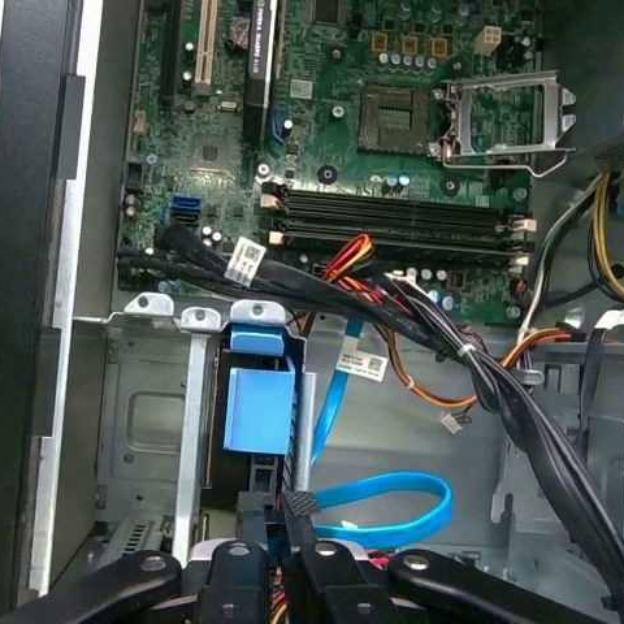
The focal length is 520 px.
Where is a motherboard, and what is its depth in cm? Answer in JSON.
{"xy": [293, 122], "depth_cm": 31.2}
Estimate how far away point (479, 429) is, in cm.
32.3
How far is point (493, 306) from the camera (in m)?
0.311
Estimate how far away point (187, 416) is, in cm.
16.6
